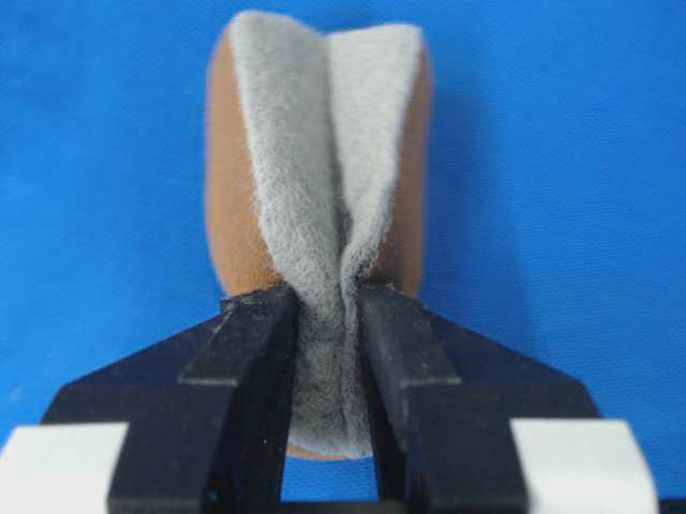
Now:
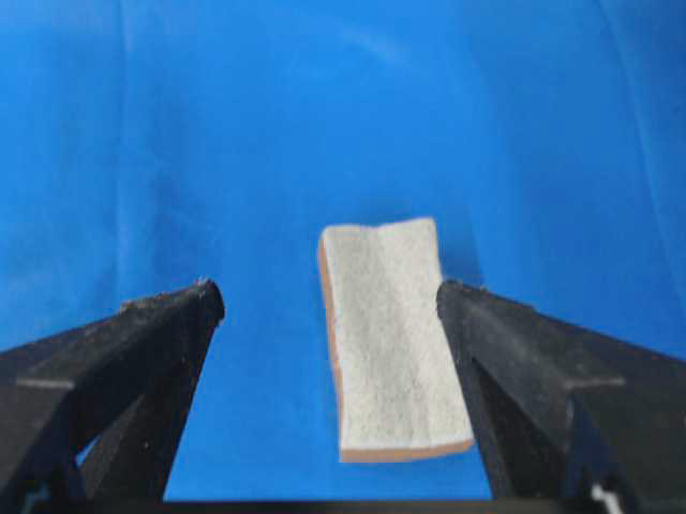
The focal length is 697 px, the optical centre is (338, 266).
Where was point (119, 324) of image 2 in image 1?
on the gripper
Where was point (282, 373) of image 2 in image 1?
[175, 251]
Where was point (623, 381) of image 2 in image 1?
on the gripper
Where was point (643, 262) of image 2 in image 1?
out of view
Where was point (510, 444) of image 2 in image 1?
on the gripper
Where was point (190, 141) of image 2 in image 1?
out of view
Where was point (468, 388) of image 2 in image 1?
on the gripper
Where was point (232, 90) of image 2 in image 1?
out of view
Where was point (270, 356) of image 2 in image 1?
[152, 222]
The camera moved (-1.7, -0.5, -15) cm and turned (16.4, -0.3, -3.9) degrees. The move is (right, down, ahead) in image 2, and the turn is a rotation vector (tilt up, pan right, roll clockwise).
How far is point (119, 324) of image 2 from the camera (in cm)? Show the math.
Same point in image 1: it moves with the camera, so can't triangulate
Depth by eye ~ 11.5 cm
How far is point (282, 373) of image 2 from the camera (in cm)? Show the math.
Same point in image 1: (175, 251)
Lens distortion: small
Corrected for the turn = (175, 251) rotated by (-16.4, 0.3, 3.9) degrees = (168, 443)
Shift in x = 168 - 282 = -114 px
Pixels from centre = 168 - 338 = -170 px
Depth = (focal length * move right - pixels from centre * move ahead) / shift = (697 * (-1.7) - (-170) * (-15)) / (-114) = (-1184.9 - 2550) / (-114) = -3734.9 / (-114) = 32.8 cm
